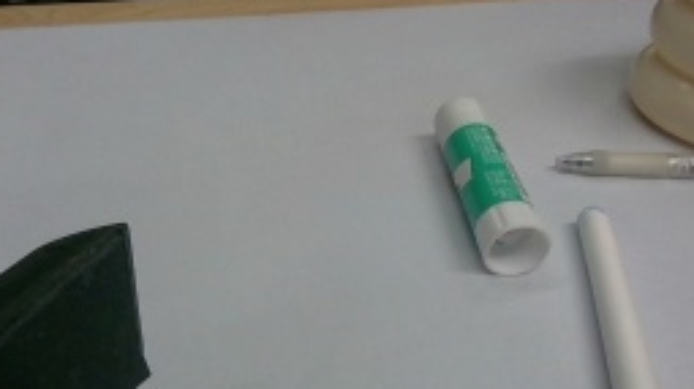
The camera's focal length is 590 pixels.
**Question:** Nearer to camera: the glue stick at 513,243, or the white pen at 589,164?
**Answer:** glue stick

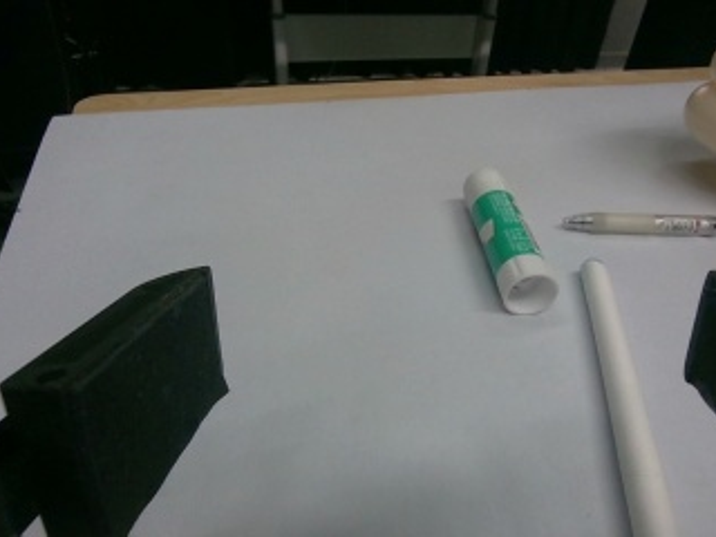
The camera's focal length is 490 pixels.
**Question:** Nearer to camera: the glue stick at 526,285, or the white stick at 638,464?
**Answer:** white stick

